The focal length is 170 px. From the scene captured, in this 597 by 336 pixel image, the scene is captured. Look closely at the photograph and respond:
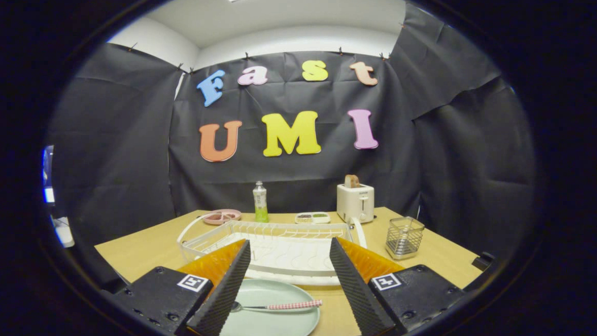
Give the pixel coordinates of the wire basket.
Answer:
(404,238)

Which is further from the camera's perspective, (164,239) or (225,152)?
(225,152)

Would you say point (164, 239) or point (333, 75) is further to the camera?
point (333, 75)

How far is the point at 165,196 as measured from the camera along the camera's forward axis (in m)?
0.86

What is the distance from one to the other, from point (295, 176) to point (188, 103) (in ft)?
3.40

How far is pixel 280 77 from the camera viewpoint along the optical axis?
3.414 feet

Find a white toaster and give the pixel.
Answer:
(355, 202)

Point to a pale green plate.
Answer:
[272, 324]

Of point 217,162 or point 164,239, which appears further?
point 217,162

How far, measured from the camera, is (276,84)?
103.6 cm

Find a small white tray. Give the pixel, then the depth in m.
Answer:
(312, 218), 0.727 m

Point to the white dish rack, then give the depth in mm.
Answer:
(267,241), 489 mm

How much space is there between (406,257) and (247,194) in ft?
3.04

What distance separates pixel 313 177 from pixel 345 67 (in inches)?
41.24

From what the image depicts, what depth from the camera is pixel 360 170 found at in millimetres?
988

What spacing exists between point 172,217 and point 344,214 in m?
1.13

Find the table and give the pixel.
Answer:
(132,249)

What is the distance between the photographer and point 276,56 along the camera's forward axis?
3.442ft

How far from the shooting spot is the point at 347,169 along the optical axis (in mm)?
988

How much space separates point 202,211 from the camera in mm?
901

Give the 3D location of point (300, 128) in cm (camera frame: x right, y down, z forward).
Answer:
(1.1, -28.7, 102.8)

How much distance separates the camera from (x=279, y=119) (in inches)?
40.40

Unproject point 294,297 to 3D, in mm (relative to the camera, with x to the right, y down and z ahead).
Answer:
(-4, 265, 208)
